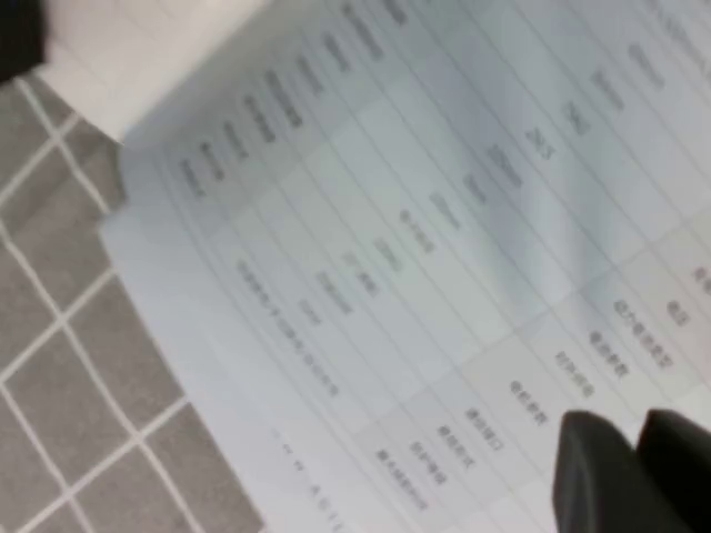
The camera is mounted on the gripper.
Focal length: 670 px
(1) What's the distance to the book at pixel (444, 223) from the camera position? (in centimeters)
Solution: About 16.2 cm.
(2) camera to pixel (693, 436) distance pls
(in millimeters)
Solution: It's 104 mm away.
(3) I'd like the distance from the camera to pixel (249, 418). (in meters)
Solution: It's about 0.195 m away.
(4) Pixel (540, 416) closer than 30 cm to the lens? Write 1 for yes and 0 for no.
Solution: 1
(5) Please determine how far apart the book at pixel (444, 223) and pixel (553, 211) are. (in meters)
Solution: I'd say 0.025 m.
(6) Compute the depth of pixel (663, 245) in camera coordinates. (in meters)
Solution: The depth is 0.148 m.
